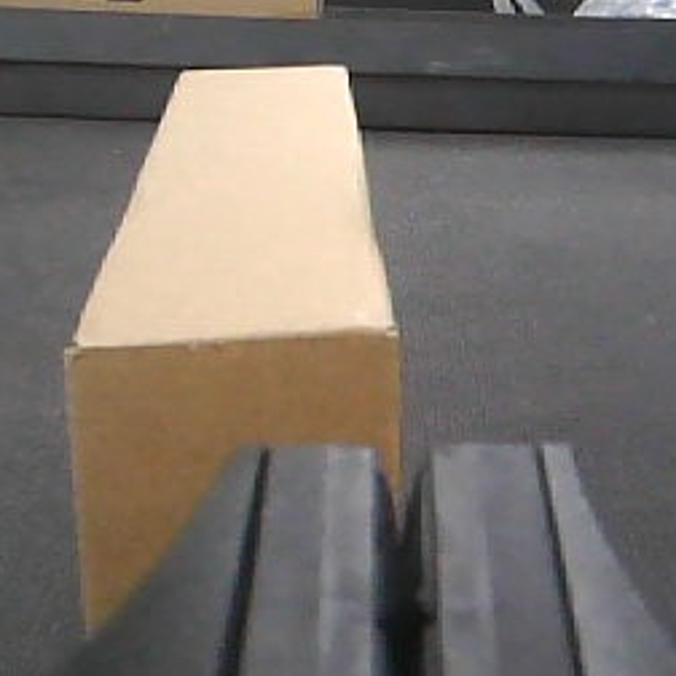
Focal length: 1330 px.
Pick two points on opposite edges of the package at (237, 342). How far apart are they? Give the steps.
Real size ≈ 5.2 cm
Opposite edges: (68, 355), (397, 331)
Size in pixels = √((397 - 68)² + (355 - 331)²) = 330 px
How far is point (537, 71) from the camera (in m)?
0.946
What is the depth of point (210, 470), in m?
0.213
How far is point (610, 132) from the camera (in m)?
0.959
